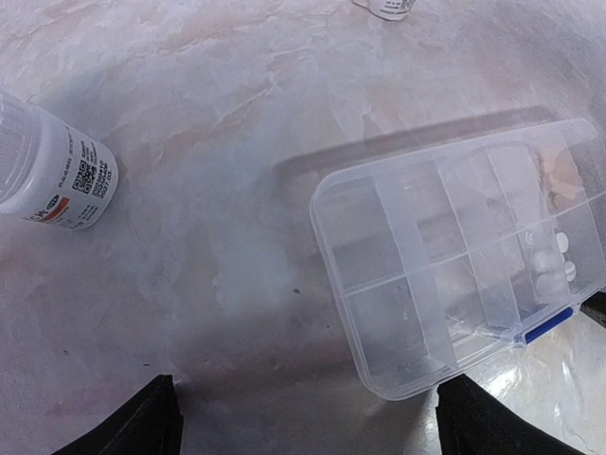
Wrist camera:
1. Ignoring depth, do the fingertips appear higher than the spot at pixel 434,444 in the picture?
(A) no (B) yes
(B)
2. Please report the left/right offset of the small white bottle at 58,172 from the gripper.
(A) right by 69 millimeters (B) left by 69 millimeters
(B)
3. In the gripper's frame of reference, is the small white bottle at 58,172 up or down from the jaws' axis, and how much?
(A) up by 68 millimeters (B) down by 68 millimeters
(A)
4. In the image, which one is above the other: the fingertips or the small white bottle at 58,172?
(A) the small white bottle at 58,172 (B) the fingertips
(A)
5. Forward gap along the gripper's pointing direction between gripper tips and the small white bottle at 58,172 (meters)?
0.012 meters
